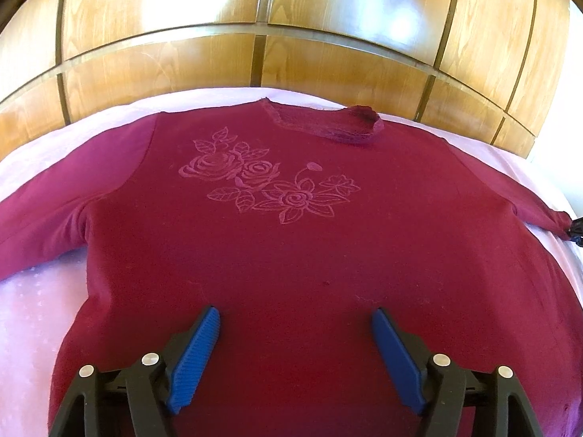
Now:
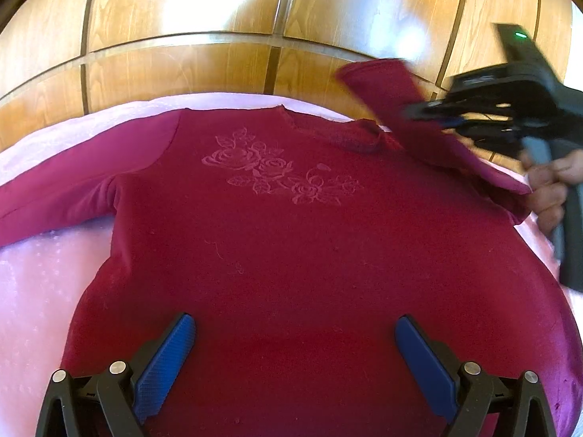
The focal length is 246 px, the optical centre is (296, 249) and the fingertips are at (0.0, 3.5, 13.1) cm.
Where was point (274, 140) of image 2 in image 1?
[258, 139]
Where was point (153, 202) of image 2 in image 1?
[125, 231]
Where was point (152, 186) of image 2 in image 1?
[124, 210]
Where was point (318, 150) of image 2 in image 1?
[307, 146]
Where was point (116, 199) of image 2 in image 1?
[86, 230]
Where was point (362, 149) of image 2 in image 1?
[356, 141]
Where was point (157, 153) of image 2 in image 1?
[132, 168]
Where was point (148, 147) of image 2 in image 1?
[122, 161]
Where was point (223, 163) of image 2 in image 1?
[203, 172]
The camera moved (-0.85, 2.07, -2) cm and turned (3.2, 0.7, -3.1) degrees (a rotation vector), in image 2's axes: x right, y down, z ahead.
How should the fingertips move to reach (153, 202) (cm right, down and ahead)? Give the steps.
Same point in image 1: (125, 231)
Lens distortion: too large to triangulate
Depth by eye ≈ 14.1 cm
Right of the camera ≈ -9.5 cm
Down from the camera ≈ -3.1 cm
Offset = (right, down, depth) − fingertips = (-9.5, -3.1, 14.1) − (0.0, 3.5, 13.1) = (-9.5, -6.6, 1.0) cm
Would closing now pinch that exact spot? no
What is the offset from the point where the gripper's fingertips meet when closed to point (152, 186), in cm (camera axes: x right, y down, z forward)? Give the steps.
Same point in image 1: (124, 210)
Lens distortion: too large to triangulate
Depth by eye ≈ 15.0 cm
Right of the camera ≈ -10.4 cm
Down from the camera ≈ -4.5 cm
Offset = (right, down, depth) − fingertips = (-10.4, -4.5, 15.0) − (0.0, 3.5, 13.1) = (-10.4, -8.0, 1.9) cm
Would closing now pinch that exact spot? no
